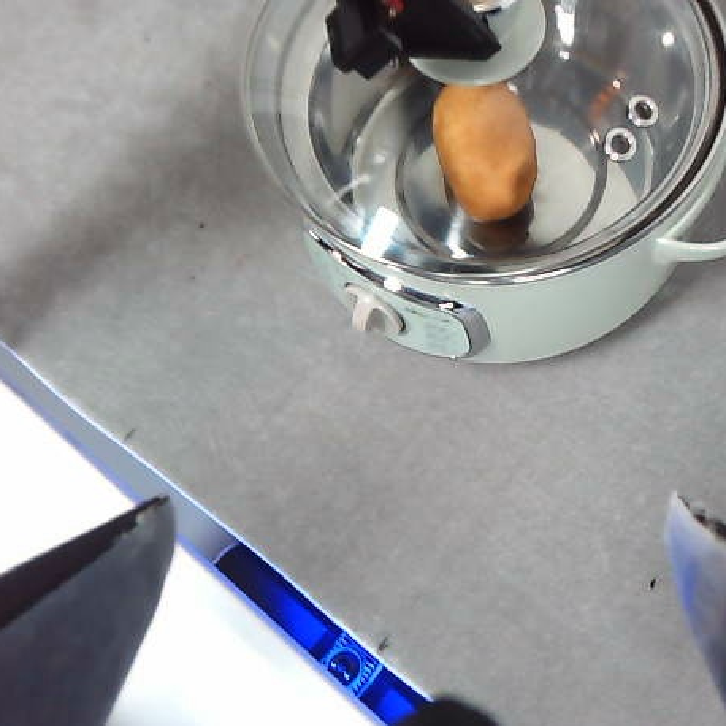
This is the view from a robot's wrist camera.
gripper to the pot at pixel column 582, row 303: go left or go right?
Right
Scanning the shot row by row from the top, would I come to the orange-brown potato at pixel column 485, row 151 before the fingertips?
Yes
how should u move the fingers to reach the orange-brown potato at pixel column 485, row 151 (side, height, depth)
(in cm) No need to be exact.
Right: 3 centimetres, up: 5 centimetres, forward: 30 centimetres
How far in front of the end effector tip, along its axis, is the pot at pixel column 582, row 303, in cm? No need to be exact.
25 centimetres
